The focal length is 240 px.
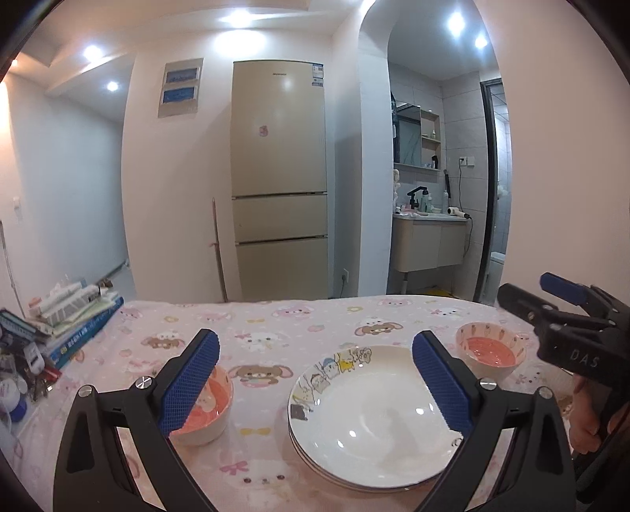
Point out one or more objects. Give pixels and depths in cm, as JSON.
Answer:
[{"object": "pink-lined bowl", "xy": [205, 410], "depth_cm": 23.3}, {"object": "table", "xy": [275, 327], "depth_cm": 45.0}]

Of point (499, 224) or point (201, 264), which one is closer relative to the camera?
point (201, 264)

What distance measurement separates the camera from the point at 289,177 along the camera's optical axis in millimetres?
1204

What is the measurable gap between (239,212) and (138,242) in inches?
38.36

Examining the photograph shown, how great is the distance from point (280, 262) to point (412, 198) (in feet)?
4.403

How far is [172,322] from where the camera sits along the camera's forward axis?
0.440 metres

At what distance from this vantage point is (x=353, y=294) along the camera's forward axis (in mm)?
1673

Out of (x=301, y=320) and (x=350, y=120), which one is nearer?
(x=301, y=320)

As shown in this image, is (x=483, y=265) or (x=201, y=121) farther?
(x=483, y=265)

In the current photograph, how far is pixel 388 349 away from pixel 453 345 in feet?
0.550

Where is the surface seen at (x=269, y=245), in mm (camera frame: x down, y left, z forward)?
(-94, 232, 1272)

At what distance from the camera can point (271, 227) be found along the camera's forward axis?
49.24 inches

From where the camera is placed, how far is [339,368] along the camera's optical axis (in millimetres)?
287

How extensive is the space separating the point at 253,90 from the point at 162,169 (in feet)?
2.855

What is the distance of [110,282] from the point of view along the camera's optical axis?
232.7 cm

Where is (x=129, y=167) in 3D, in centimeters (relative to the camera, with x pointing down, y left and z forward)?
(-70.2, 134.7, 128.6)

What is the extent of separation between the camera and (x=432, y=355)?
8.7cm

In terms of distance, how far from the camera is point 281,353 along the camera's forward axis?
373mm
